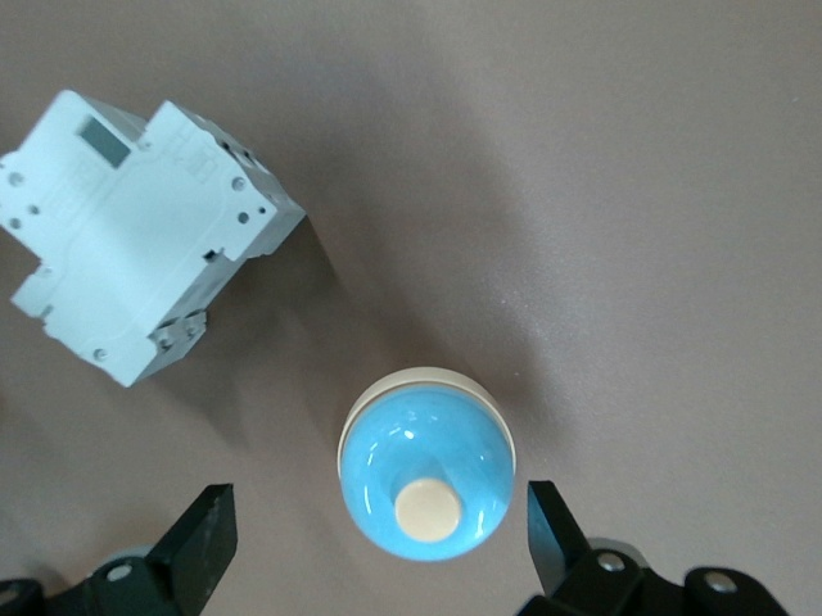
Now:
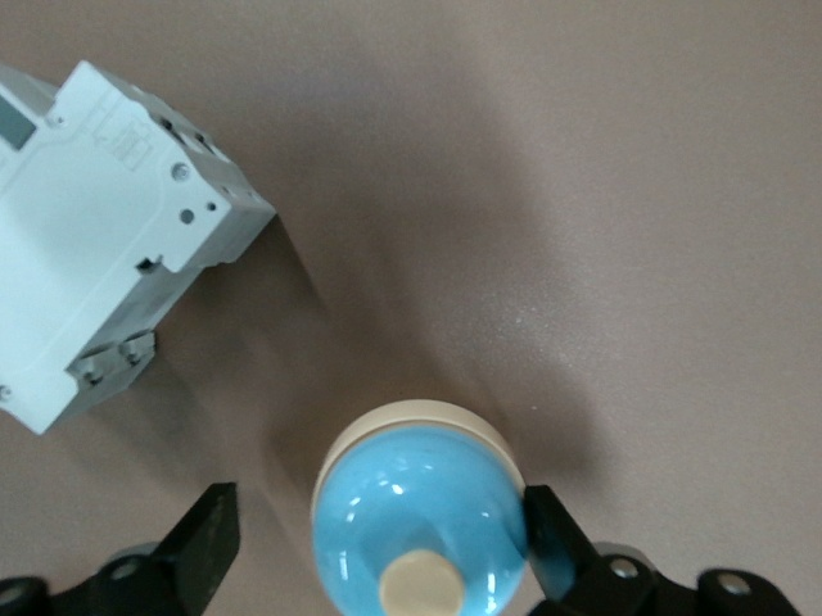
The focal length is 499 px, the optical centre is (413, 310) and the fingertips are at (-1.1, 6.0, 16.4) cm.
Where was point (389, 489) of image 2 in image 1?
[402, 435]
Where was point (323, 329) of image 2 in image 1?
[343, 308]
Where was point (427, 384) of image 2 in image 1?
[429, 353]
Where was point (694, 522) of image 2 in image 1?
[649, 470]
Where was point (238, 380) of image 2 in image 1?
[274, 351]
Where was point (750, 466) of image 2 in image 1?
[696, 423]
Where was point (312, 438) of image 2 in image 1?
[336, 399]
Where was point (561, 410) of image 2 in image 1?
[539, 375]
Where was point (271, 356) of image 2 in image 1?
[301, 331]
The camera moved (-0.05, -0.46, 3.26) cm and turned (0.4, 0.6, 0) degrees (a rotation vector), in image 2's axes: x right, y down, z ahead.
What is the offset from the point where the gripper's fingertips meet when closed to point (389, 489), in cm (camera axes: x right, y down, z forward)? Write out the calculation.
Same point in image 1: (402, 435)
Lens distortion: small
With the camera's turn undone = (402, 435) rotated by (-0.4, -0.6, 0) degrees = (397, 439)
Parallax in y = 439 - 489 = -50 px
Pixels from centre = 439 - 310 = 129 px
Depth = (focal length * move down - pixels from centre * move ahead) / parallax = (499 * (-0.46) - 129 * 3.26) / (-50) = (-229.54 - 420.54) / (-50) = -650.08 / (-50) = 13.0 cm
Right of the camera = (x - centre x) * depth / focal length = (389 - 413) * 13.0 / 499 = -0.6 cm
Down from the camera = (y - centre y) * depth / focal length = (489 - 310) * 13.0 / 499 = 4.7 cm
Offset = (right, down, depth) - fingertips = (-0.6, 4.7, 13.0) - (-1.1, 6.0, 16.4) = (0.5, -1.3, -3.4) cm
Would closing now pinch that exact spot? maybe
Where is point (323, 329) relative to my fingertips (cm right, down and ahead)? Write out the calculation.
Same point in image 1: (343, 308)
Lens distortion: small, but the parallax is too slight for a reliable depth
Depth ≈ 14.6 cm
Right of the camera = (x - centre x) * depth / focal length = (323 - 413) * 14.6 / 499 = -2.6 cm
Down from the camera = (y - centre y) * depth / focal length = (329 - 310) * 14.6 / 499 = 0.6 cm
Offset = (right, down, depth) - fingertips = (-2.6, 0.6, 14.6) - (-1.1, 6.0, 16.4) = (-1.5, -5.4, -1.8) cm
Would closing now pinch that exact spot? no
